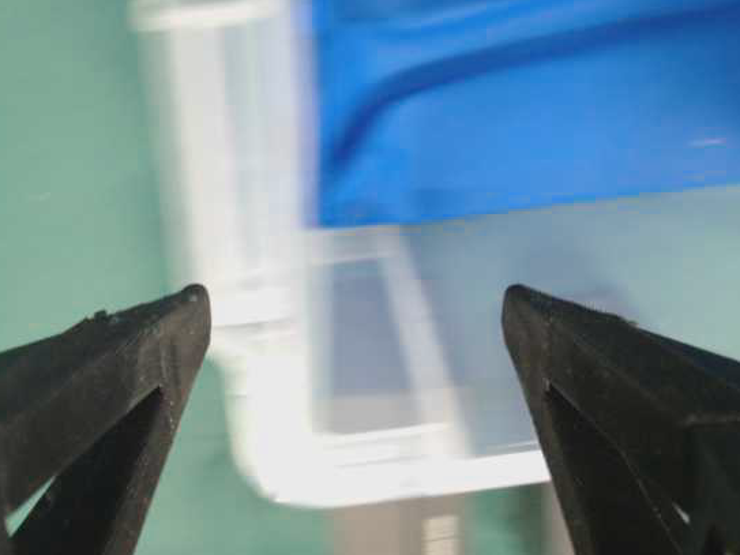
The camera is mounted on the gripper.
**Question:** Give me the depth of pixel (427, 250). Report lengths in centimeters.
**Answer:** Approx. 37.4 centimetres.

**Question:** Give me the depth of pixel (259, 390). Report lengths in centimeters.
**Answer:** Approx. 21.5 centimetres.

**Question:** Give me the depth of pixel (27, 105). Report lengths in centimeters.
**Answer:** Approx. 32.5 centimetres.

